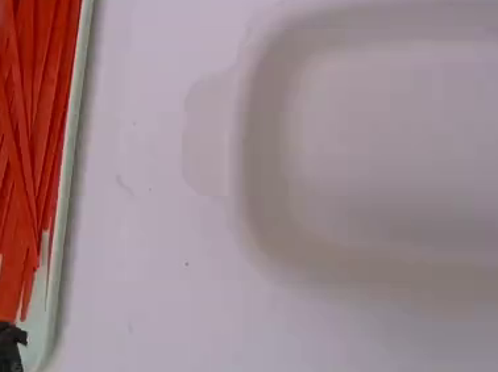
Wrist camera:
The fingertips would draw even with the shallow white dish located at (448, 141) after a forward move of 16 cm.
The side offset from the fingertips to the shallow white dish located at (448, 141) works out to 9 cm right.
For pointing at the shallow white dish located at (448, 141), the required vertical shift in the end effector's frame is down.
